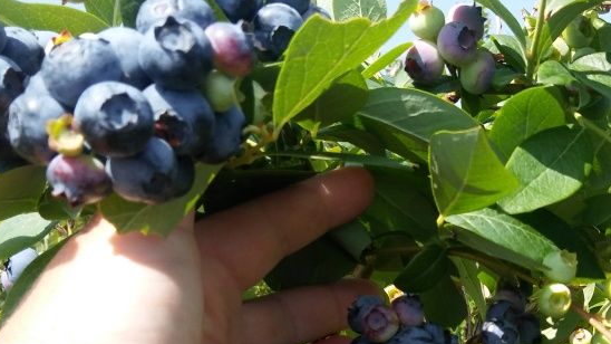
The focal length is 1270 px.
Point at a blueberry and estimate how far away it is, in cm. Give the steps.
Pixel: (152, 174)
Edge pixels: (109, 177), (195, 172)
Size in the image = sqrt((195 - 109)^2 + (177 - 172)^2) = 86 px
Physical size: about 1.7 cm
Distance = focal length * physical size / size in the image = 1270 * 1.7 / 86 = 25.1 cm
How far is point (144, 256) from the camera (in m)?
0.307
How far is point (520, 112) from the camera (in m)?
0.305
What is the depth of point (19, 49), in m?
0.275
